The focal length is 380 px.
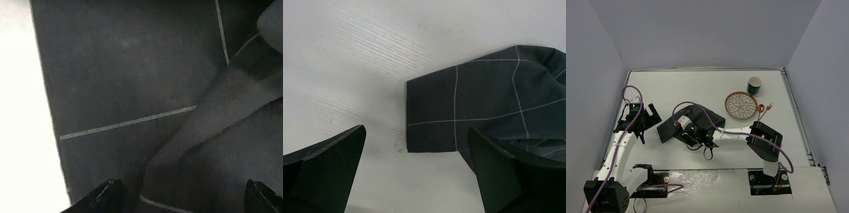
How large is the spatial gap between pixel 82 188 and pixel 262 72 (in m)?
0.09

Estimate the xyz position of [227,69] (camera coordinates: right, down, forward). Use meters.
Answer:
(0.035, -0.015, 0.155)

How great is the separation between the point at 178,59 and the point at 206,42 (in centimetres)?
1.4

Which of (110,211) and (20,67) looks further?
(20,67)

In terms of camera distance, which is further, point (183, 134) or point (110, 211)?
point (183, 134)

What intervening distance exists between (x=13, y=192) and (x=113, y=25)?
0.08 m

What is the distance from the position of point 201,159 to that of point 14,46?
90 millimetres

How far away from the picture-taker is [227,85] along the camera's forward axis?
15.0 cm

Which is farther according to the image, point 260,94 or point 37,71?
point 37,71

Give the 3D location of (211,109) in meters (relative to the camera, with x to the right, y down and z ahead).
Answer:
(0.028, 0.001, 0.153)

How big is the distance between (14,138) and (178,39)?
0.08 metres

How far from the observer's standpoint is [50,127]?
16.4cm

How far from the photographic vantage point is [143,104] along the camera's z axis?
0.16 m

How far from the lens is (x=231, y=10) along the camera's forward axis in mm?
160

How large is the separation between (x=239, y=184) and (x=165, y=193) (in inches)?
1.24

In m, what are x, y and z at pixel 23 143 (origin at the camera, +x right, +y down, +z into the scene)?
(-0.049, 0.016, 0.164)

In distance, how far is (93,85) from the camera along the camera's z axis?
159mm

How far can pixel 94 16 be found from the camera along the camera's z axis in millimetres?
159

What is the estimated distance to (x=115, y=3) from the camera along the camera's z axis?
16.0 cm

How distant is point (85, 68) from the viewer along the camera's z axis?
159 millimetres

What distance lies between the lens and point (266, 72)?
0.14 metres
